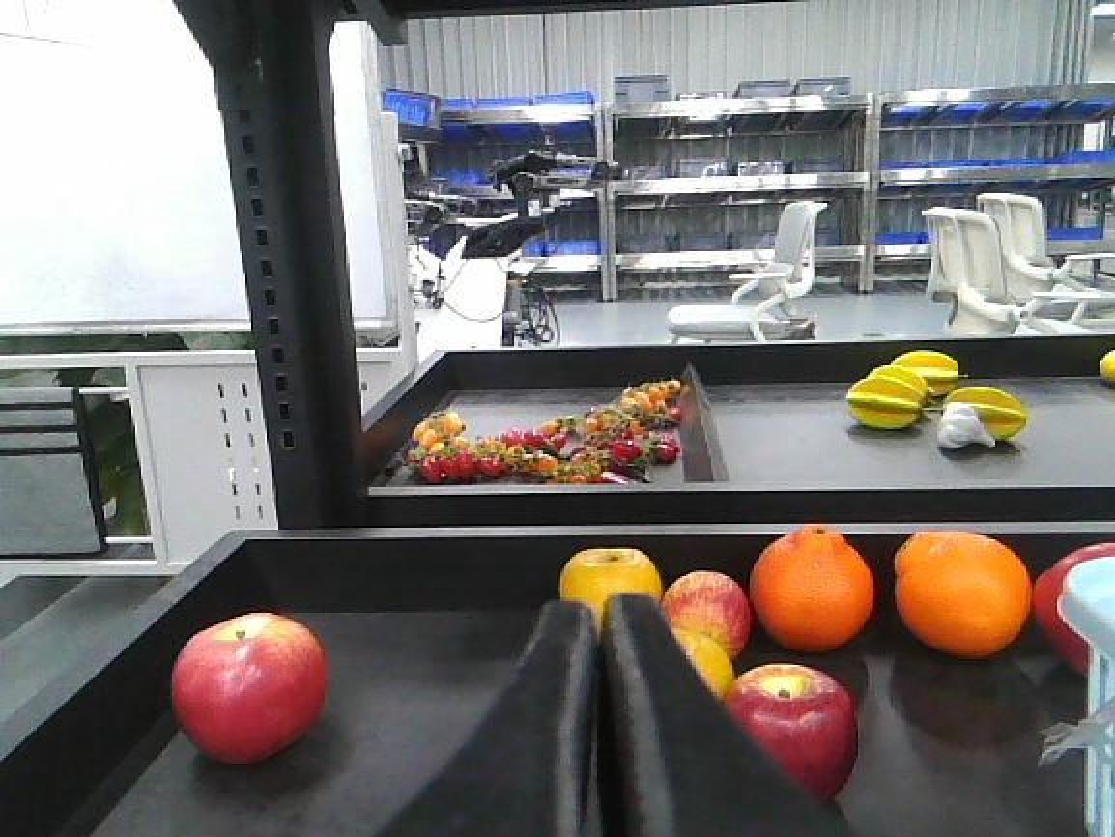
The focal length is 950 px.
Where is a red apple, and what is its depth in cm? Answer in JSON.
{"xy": [250, 685], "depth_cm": 58.8}
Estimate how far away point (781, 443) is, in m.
1.282
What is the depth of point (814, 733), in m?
0.535
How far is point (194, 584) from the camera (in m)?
0.736
